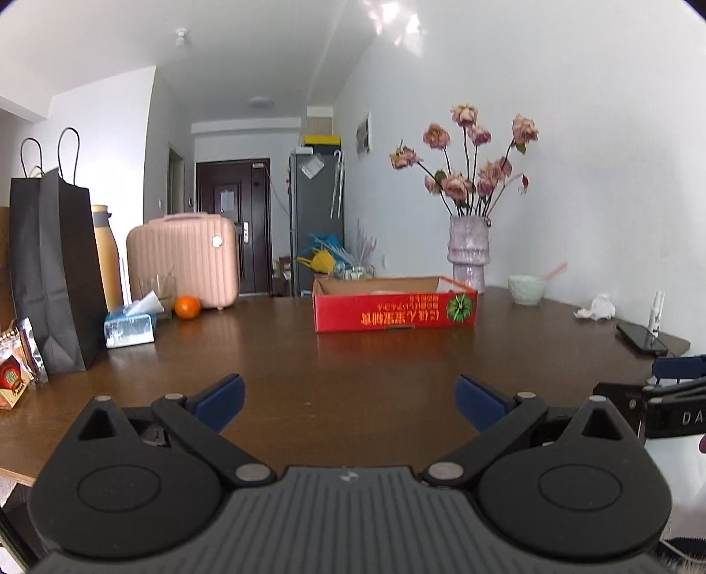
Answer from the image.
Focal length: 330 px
Is the gap between the camera and the red cardboard box at (394, 307) smaller than 40 cm?
Answer:
no
i need the depth for the spot at (515, 104)
Round it.
Answer:
approx. 88 cm
Estimate the distance between the camera and the spot at (599, 317). Round it.
Answer:
approx. 61 cm
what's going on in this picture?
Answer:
a black gripper with blue pads faces a brown table holding various household items, in a white-walled room with a dark door at the back.
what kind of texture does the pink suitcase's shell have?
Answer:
it has raised vertical ridges running down it.
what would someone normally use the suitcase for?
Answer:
it's for packing clothes and other belongings when travelling.
